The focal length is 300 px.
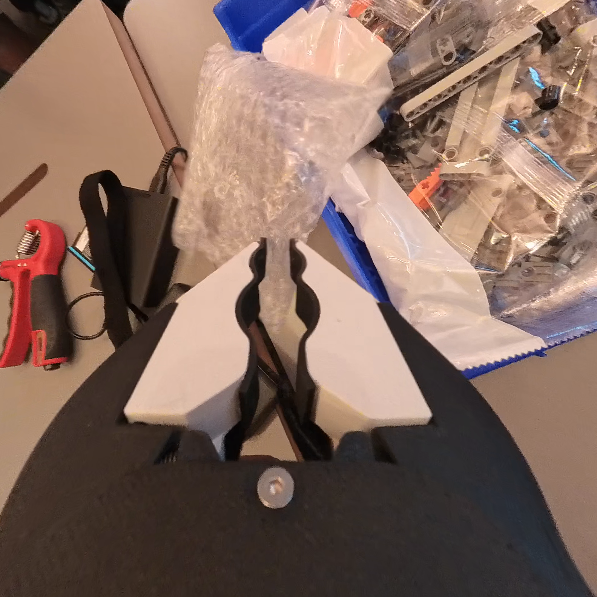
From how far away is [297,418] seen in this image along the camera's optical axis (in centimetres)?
24.7

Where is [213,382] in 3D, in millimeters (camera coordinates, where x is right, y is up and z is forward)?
(-20, -19, 71)

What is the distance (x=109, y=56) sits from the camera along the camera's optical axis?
0.313m

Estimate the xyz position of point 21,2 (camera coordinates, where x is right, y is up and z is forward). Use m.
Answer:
(-1.410, 1.509, 1.341)

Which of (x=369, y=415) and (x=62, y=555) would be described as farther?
(x=369, y=415)

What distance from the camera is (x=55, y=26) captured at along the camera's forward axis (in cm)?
145.6

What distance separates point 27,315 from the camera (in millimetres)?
313

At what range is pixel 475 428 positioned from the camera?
0.066m

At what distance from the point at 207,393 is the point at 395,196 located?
6.18 inches

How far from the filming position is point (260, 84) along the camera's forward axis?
14.2 cm

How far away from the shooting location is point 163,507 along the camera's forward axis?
4.8 cm

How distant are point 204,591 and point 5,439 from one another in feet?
1.489

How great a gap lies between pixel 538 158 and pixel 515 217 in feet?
0.098

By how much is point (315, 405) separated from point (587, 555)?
266 mm

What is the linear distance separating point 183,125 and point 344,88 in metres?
0.246

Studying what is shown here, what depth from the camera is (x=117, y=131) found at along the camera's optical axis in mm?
305

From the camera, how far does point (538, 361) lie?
0.227 m

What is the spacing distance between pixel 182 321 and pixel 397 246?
0.119 metres

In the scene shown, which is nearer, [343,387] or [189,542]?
[189,542]

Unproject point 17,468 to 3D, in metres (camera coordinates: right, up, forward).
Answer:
(-0.309, -0.185, 0.327)
